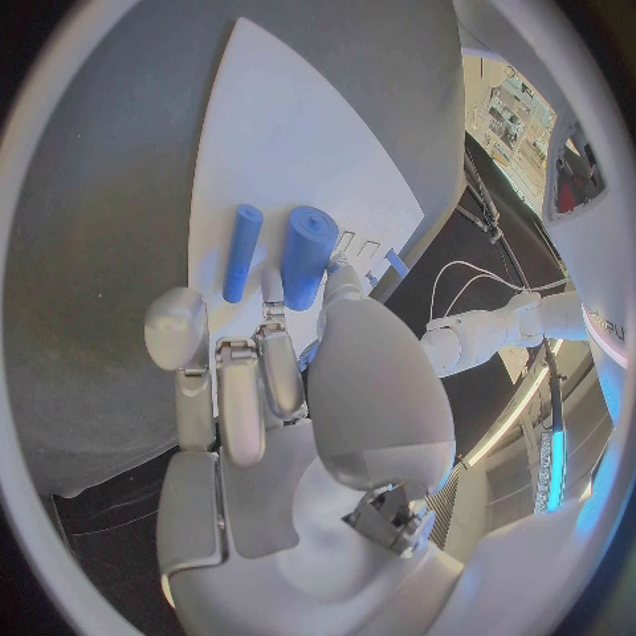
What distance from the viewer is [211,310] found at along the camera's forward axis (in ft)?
0.385

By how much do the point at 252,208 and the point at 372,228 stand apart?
0.153 metres

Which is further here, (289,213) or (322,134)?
(289,213)

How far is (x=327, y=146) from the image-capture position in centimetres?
8.6

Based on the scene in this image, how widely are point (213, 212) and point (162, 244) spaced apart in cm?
3.0

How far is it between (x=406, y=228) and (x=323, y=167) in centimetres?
24.0

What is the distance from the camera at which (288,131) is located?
0.224 feet

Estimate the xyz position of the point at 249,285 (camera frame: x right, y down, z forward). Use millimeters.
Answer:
(-47, -19, 128)

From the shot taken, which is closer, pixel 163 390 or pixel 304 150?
pixel 304 150

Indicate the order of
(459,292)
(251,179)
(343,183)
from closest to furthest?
(251,179) → (343,183) → (459,292)

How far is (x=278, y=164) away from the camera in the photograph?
7.9 cm

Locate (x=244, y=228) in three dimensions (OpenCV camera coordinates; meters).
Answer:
(-0.033, -0.035, 0.080)

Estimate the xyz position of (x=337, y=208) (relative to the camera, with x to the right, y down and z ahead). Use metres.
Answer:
(0.020, -0.069, 0.131)

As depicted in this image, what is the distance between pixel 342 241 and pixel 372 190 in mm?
51

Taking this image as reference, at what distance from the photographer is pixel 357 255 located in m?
0.172

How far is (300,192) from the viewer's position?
0.100 metres

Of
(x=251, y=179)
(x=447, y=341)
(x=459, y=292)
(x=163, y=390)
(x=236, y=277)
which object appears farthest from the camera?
(x=459, y=292)

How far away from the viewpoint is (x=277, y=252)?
4.88 inches

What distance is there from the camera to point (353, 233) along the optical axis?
14.9 cm

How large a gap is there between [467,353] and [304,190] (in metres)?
0.431

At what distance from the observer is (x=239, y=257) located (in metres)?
0.089
